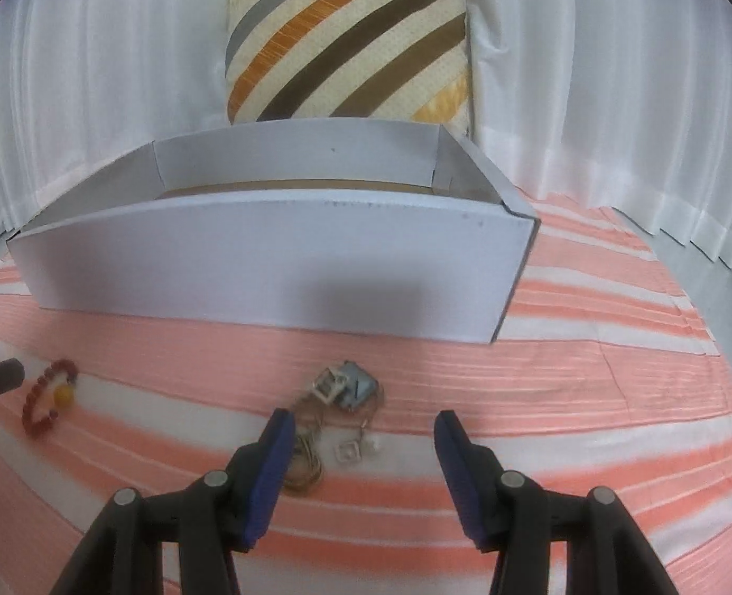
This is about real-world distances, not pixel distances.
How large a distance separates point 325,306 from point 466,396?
0.344ft

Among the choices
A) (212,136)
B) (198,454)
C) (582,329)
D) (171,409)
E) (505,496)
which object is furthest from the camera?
(212,136)

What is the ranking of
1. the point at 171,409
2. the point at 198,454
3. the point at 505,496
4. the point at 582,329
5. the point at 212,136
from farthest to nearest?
the point at 212,136 → the point at 582,329 → the point at 171,409 → the point at 198,454 → the point at 505,496

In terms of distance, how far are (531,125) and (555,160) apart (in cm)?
6.7

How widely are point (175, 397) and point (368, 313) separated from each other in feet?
0.451

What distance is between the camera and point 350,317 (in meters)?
0.213

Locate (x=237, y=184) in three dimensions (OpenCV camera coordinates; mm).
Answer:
(-196, -178, 454)

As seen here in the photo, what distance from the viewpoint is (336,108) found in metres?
0.395

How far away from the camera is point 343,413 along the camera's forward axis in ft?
0.563

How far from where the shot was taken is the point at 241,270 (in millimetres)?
194

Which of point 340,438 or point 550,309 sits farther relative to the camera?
point 550,309

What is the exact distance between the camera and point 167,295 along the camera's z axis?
0.697ft

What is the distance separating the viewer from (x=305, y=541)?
0.384ft

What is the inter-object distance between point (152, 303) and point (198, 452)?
13.3 cm

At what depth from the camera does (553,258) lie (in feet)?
1.042

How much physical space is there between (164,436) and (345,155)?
40.6 centimetres

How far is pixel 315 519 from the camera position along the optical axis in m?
0.126

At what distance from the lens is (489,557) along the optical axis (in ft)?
0.357

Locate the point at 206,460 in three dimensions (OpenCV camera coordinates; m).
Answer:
(-0.087, 0.086, 0.144)

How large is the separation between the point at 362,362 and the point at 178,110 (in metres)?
0.552

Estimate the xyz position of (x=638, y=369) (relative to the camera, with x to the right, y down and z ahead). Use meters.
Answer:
(0.229, 0.053, 0.196)

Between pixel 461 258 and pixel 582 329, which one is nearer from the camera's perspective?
pixel 461 258
